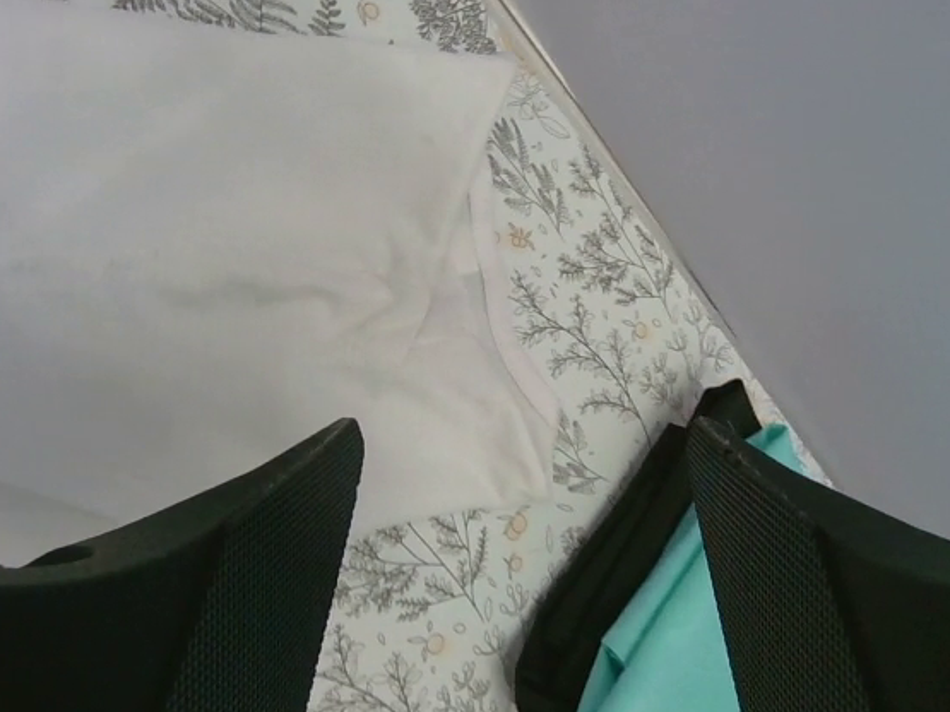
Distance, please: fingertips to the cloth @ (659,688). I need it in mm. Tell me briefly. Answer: About 225 mm straight-line.
